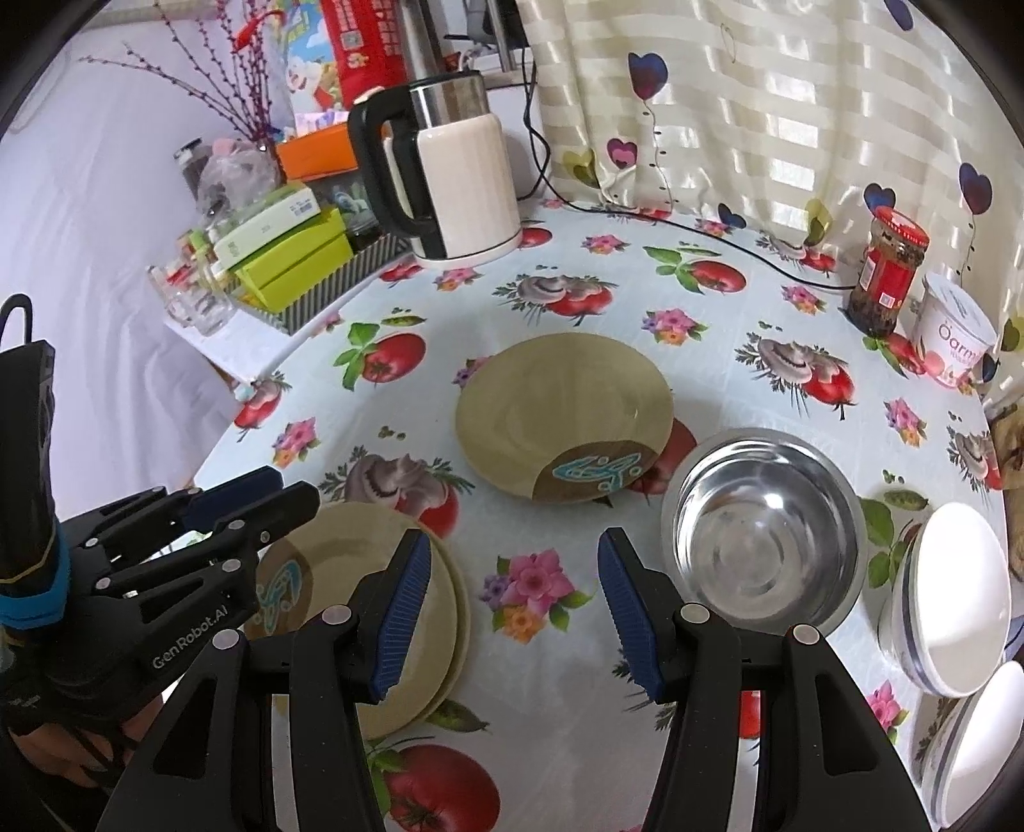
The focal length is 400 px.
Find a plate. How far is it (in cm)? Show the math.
Pixel: (567, 417)
Edges: (456, 417), (672, 417)
Span in pixels = 672 − 456 = 216 px
Actual span ≈ 14.8 cm
Depth = focal length × actual span / span in pixels = 400 × 14.8 / 216 = 27.4 cm
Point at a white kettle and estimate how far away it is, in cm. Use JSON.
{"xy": [439, 177], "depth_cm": 35.1}
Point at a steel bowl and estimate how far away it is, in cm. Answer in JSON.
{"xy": [762, 524], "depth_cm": 20.4}
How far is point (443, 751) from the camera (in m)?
0.161
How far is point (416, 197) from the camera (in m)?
0.369
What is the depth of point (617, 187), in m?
0.475
